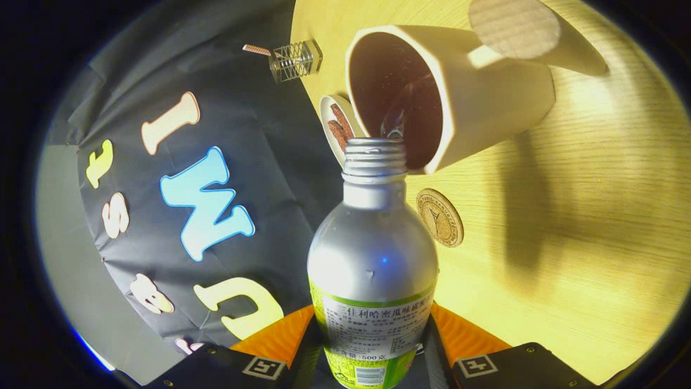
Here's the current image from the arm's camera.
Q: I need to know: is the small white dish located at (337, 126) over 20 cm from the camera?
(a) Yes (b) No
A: (a)
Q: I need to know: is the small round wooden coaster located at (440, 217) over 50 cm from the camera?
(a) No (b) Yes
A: (a)
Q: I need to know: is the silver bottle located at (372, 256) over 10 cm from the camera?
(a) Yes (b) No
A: (b)
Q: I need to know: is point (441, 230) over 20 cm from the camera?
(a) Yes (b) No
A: (a)
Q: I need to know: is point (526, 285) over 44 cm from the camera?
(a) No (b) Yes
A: (a)
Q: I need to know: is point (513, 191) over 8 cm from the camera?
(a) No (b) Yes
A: (b)
